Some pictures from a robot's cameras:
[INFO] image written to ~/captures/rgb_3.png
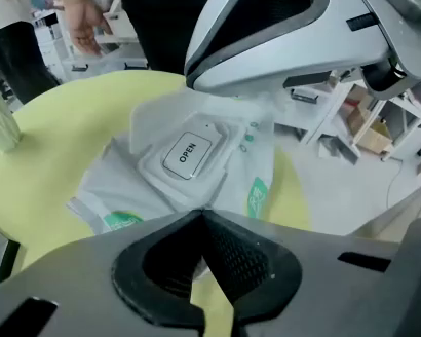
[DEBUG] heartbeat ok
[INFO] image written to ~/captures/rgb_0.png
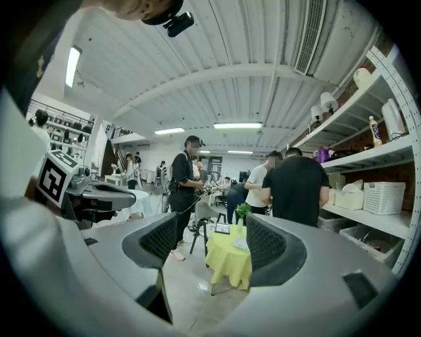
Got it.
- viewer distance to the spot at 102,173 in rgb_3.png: 0.096 m
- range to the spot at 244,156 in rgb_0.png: 4.944 m
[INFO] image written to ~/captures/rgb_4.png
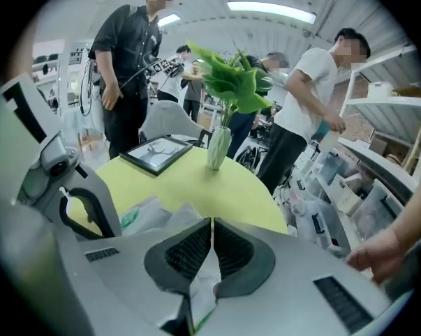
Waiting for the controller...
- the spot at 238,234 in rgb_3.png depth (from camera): 0.077 m
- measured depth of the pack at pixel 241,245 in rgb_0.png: 0.659 m
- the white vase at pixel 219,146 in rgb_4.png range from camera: 0.272 m
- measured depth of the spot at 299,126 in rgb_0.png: 2.139 m
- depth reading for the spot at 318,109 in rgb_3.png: 0.785 m
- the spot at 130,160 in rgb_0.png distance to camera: 2.785 m
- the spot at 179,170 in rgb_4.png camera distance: 0.288 m
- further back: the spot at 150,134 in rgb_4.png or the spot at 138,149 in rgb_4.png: The spot at 150,134 in rgb_4.png
